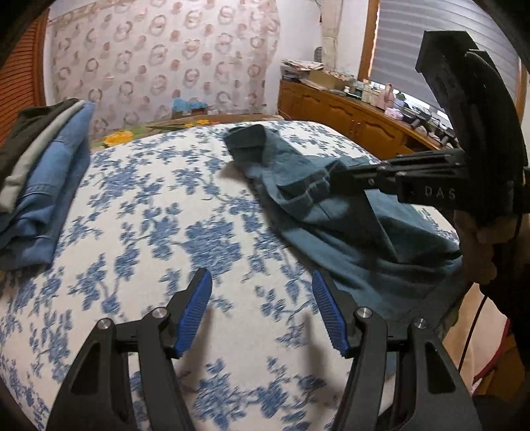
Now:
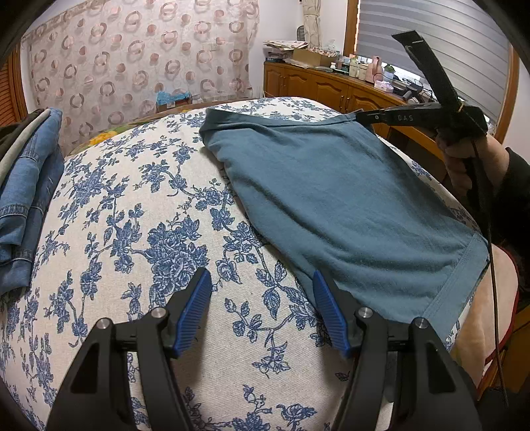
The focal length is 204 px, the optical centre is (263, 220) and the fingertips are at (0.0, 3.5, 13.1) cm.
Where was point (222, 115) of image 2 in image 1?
[251, 135]
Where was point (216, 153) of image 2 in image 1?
[245, 169]
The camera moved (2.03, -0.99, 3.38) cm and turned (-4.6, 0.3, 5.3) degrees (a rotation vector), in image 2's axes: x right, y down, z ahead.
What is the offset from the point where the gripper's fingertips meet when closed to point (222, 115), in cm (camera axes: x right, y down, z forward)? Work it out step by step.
Match in image 1: (251, 135)
Lens distortion: too large to triangulate
Depth ≈ 20.6 cm
Right of the camera ≈ -4.6 cm
Down from the camera ≈ -11.8 cm
Offset = (right, down, depth) − fingertips = (-4.6, -11.8, 20.6) − (0.0, 3.5, 13.1) = (-4.6, -15.3, 7.5) cm
Is that point where the fingertips would close? no
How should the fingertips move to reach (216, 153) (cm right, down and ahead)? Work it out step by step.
Match in image 1: (245, 169)
Lens distortion: too large to triangulate
Depth ≈ 19.5 cm
Right of the camera ≈ -4.8 cm
Down from the camera ≈ -6.7 cm
Offset = (right, down, depth) − fingertips = (-4.8, -6.7, 19.5) − (0.0, 3.5, 13.1) = (-4.8, -10.2, 6.4) cm
Is that point where the fingertips would close? no
